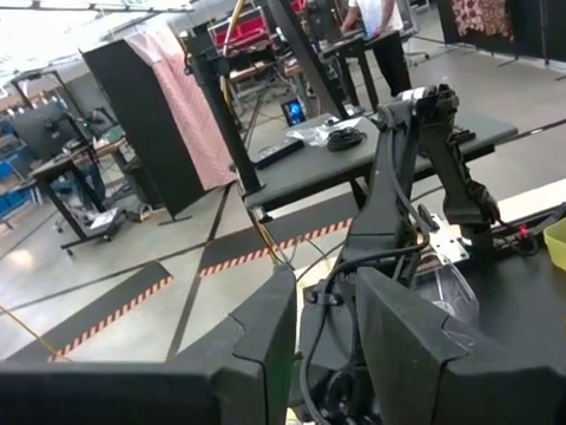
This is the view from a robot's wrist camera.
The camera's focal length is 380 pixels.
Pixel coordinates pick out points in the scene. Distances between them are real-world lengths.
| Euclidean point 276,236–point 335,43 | 180 centimetres |
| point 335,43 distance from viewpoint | 333 centimetres |
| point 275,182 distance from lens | 114 centimetres |
